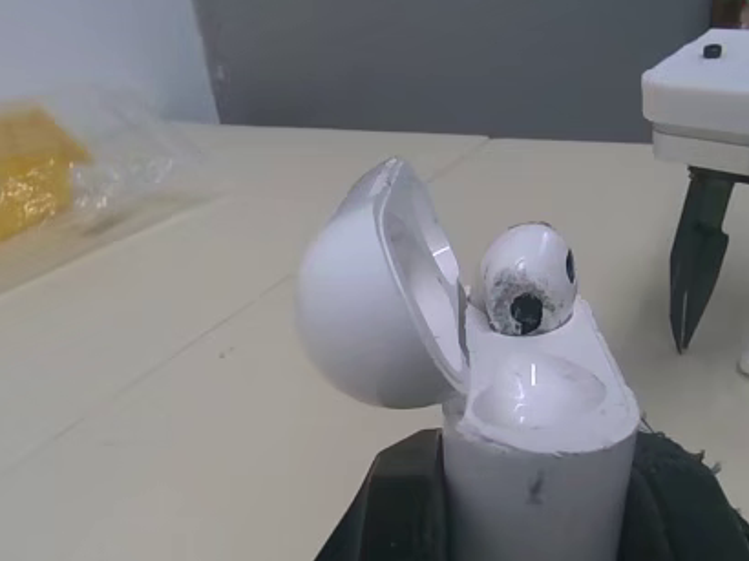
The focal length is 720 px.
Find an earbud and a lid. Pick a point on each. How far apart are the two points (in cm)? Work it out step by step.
Earbud: at (527, 269), depth ≈ 7.9 cm
Lid: at (380, 295), depth ≈ 6.9 cm
Offset in the image plane ≈ 1.5 cm
Depth offset = 7.9 − 6.9 = 1.0 cm
Distance = √(offset in the image plane² + depth offset²) = √(1.5² + 1.0²) = 1.8 cm
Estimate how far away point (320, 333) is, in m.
0.073
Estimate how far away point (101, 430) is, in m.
0.289
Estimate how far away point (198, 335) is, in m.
0.357
